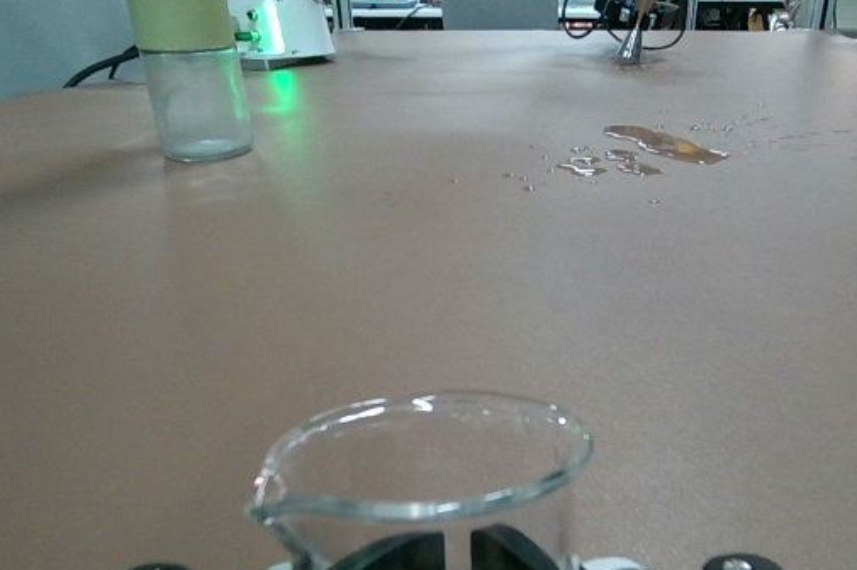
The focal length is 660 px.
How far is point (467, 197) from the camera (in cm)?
44.0
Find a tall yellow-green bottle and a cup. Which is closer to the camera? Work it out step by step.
Tall yellow-green bottle: pixel (184, 29), depth ≈ 48.3 cm
Cup: pixel (418, 509), depth ≈ 11.0 cm
Depths: 11.0 < 48.3
Answer: cup
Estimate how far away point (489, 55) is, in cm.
114.3
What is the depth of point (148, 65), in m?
0.496
